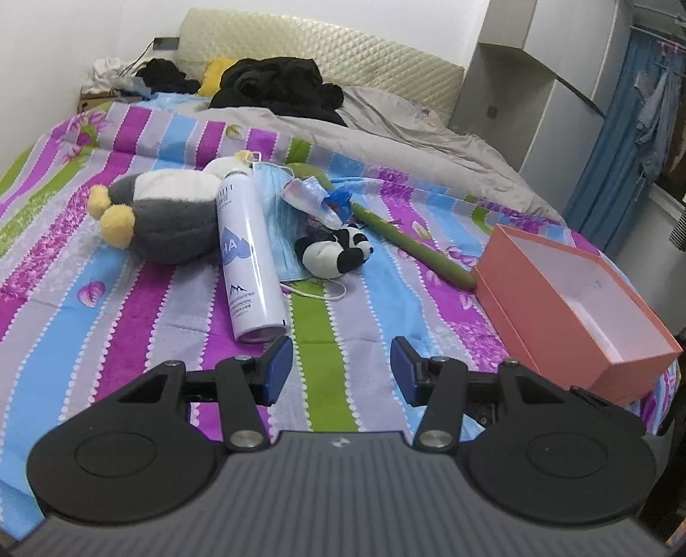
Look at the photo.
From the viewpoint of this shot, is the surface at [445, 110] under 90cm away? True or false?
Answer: False
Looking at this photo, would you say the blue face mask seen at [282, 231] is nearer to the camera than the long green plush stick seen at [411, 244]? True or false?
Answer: True
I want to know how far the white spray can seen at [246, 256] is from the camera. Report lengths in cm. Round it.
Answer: About 34cm
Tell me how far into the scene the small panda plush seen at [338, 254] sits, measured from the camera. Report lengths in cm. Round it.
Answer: About 43cm
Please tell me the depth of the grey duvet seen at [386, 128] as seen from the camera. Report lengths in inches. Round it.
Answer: About 43in
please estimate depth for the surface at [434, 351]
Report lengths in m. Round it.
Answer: About 0.39m
